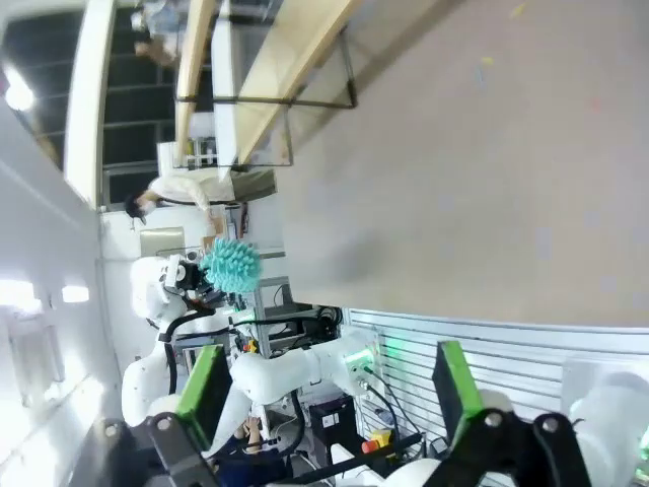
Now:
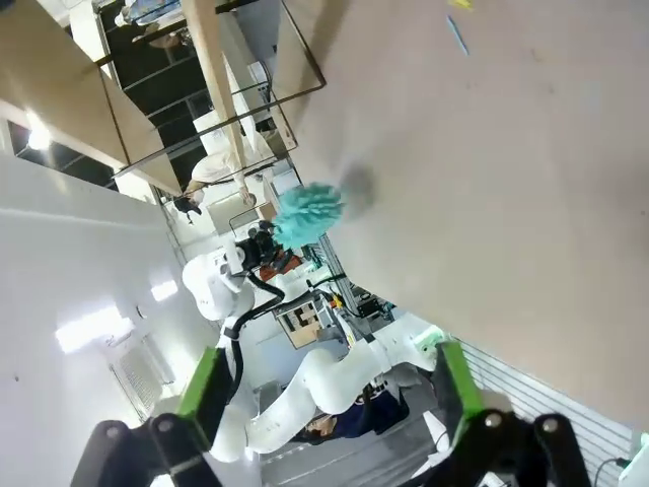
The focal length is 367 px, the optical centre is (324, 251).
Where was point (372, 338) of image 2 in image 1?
[309, 348]
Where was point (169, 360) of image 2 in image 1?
[64, 361]
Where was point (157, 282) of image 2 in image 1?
[72, 284]
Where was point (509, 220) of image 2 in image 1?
[486, 188]
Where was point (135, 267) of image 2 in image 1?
[59, 258]
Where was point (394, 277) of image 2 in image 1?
[358, 274]
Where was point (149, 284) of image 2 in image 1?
[64, 282]
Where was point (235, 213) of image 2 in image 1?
[164, 247]
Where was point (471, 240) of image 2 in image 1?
[451, 213]
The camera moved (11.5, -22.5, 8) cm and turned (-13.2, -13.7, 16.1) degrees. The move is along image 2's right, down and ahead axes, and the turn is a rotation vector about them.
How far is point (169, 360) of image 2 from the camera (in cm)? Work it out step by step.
In image 1: (64, 361)
Lens distortion: too large to triangulate
Depth ≈ 344.5 cm
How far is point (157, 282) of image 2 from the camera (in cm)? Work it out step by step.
In image 1: (72, 284)
Lens distortion: too large to triangulate
Depth ≈ 411.7 cm
